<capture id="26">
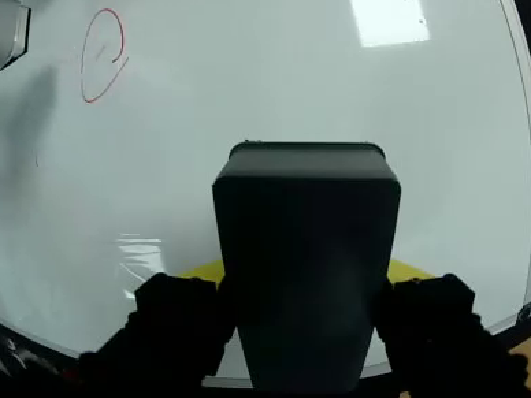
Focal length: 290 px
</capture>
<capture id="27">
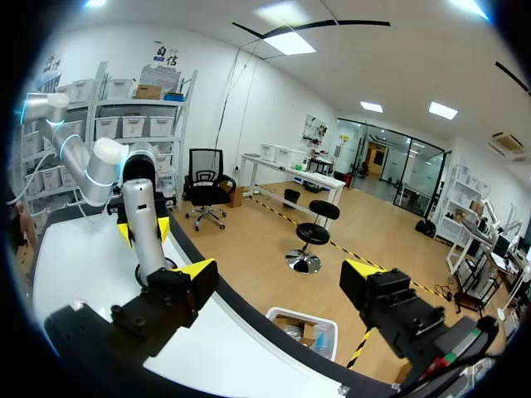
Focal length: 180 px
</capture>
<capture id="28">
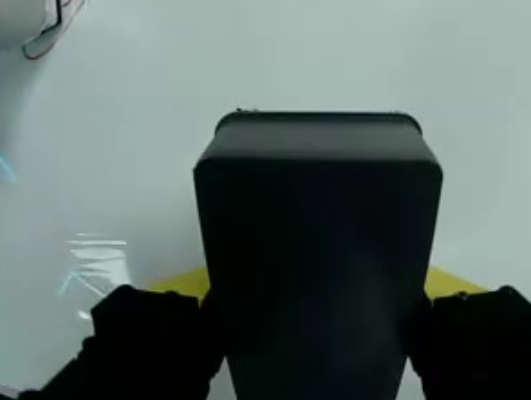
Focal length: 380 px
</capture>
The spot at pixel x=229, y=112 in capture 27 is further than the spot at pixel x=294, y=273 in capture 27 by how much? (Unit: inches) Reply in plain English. The extra depth of the spot at pixel x=229, y=112 in capture 27 over the spot at pixel x=294, y=273 in capture 27 is 41.3 in.
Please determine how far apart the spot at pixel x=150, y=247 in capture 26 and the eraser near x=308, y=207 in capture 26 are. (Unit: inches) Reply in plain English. The spot at pixel x=150, y=247 in capture 26 and the eraser near x=308, y=207 in capture 26 sit about 6.9 in from each other.
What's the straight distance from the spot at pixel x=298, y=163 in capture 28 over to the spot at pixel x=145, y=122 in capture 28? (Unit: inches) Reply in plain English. The distance from the spot at pixel x=298, y=163 in capture 28 to the spot at pixel x=145, y=122 in capture 28 is 5.6 in.
